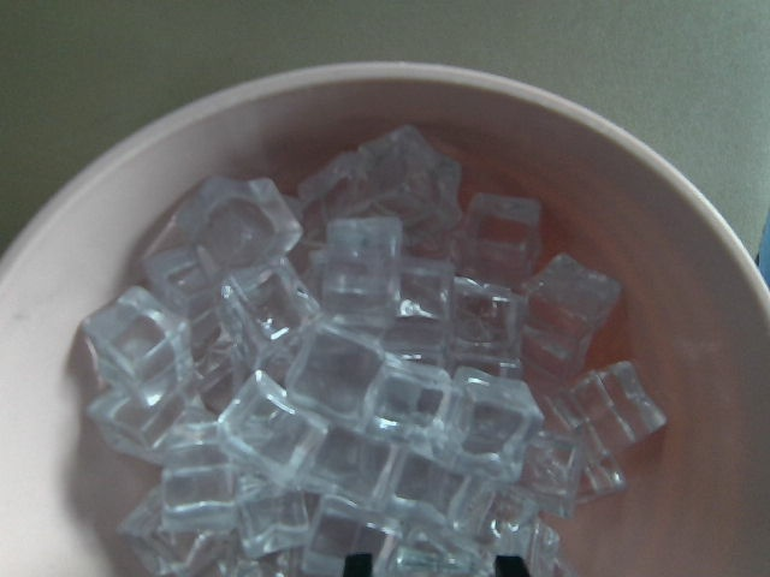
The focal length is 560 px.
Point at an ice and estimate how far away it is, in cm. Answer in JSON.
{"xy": [137, 339], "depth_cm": 15.7}
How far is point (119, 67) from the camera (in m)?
0.20
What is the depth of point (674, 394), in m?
0.17
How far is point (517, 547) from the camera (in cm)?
16.5
